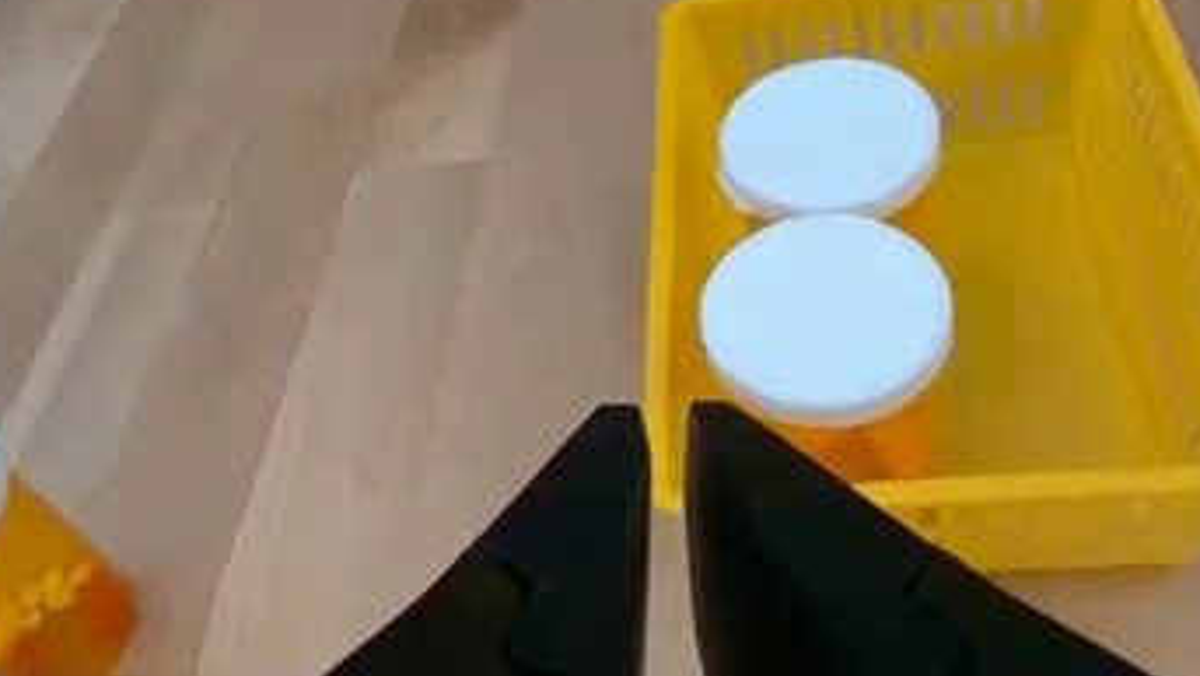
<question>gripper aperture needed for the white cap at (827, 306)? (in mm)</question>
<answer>44</answer>
